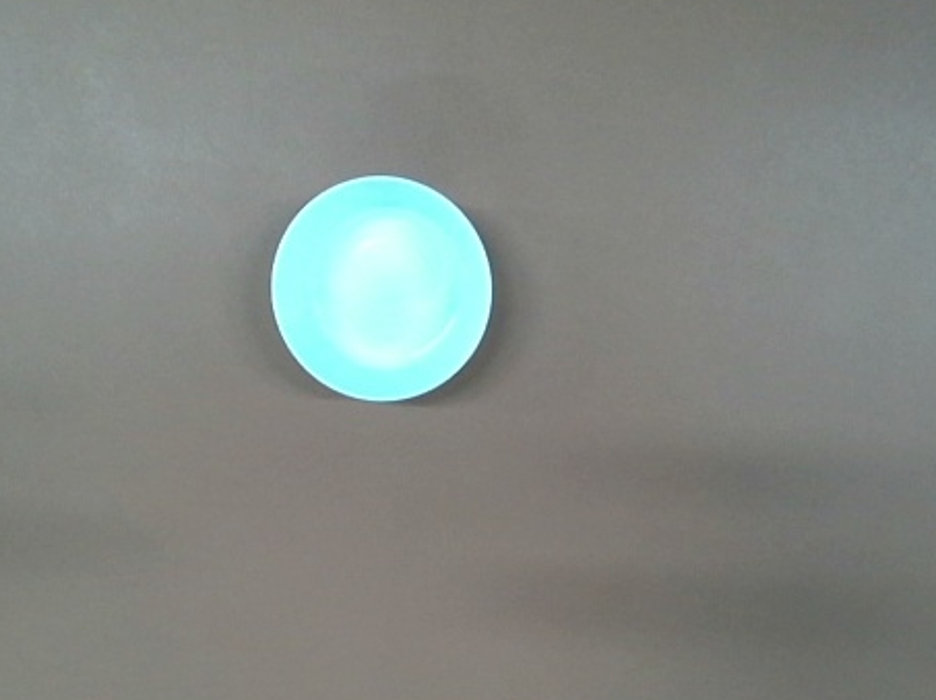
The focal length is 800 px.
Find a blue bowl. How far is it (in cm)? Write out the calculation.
Location: (381, 267)
Edges: (382, 176), (382, 399)
Size in the image = 399 − 176 = 223 px
Real size ≈ 12.2 cm
Distance = focal length × real size / size in the image = 800 × 12.2 / 223 = 43.8 cm
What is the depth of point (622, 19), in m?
0.43
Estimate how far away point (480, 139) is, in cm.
45.0
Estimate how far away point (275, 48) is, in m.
0.44
